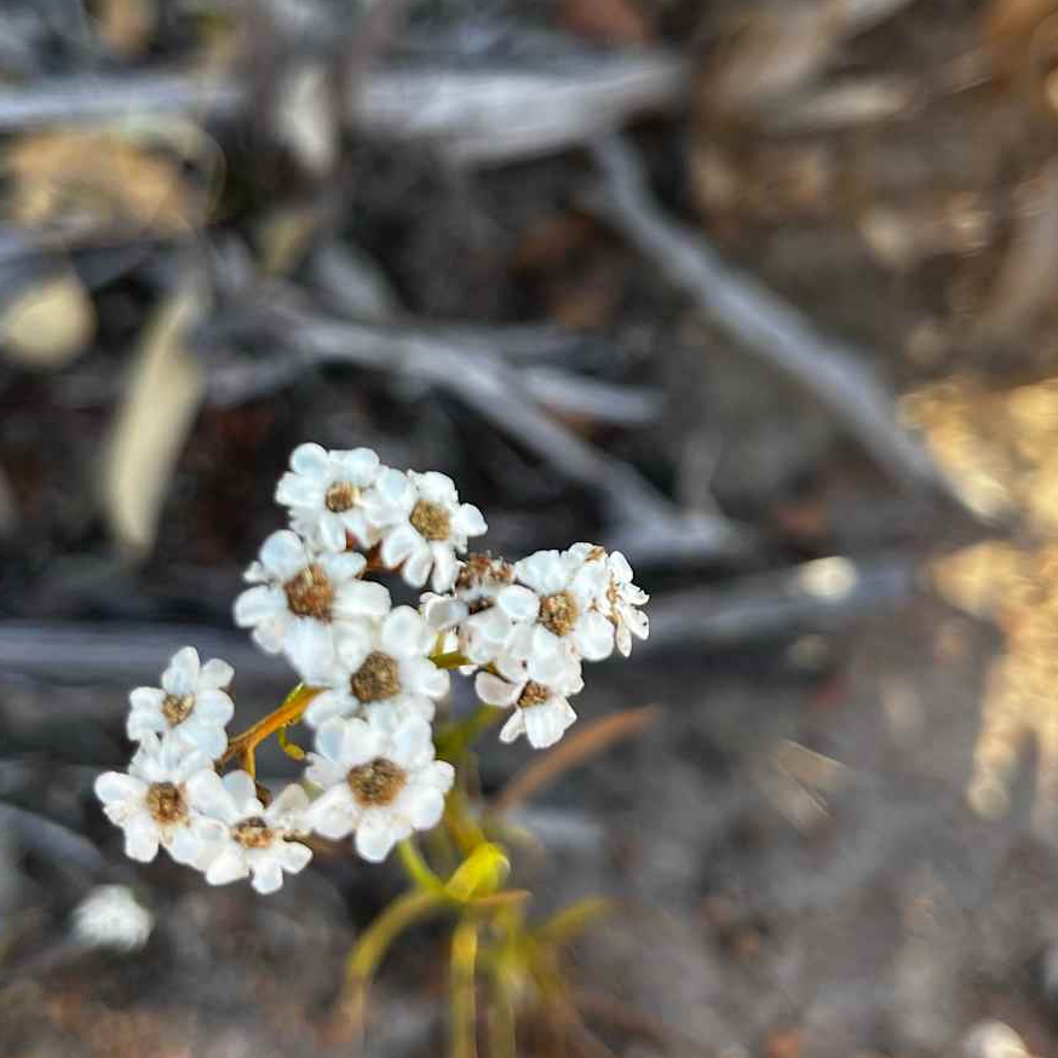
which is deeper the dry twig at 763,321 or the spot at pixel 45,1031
dry twig at 763,321
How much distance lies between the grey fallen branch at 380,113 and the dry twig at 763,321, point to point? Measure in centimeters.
7.8
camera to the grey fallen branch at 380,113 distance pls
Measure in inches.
16.6
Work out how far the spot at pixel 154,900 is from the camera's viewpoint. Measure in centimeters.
37.1
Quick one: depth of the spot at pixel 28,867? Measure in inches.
14.6
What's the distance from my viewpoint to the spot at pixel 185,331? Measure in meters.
0.403
